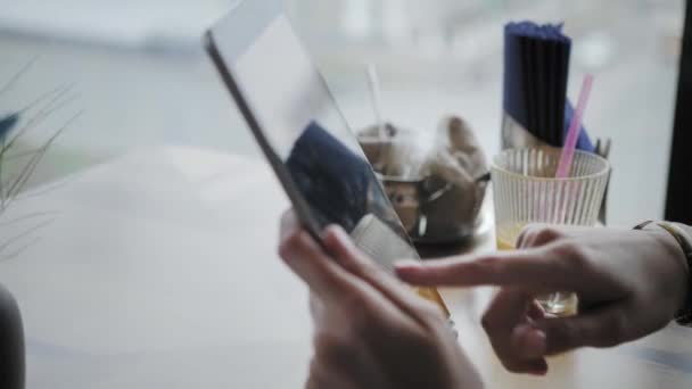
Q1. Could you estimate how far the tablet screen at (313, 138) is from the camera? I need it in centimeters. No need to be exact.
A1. 57 centimeters.

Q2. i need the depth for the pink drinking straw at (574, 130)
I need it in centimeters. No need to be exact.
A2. 77 centimeters.

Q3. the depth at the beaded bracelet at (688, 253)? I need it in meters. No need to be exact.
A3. 0.66 meters.

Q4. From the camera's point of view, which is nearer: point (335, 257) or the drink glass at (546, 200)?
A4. Point (335, 257).

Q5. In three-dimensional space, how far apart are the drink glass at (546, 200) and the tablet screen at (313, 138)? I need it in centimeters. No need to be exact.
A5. 23 centimeters.

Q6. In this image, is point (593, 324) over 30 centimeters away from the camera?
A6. Yes.

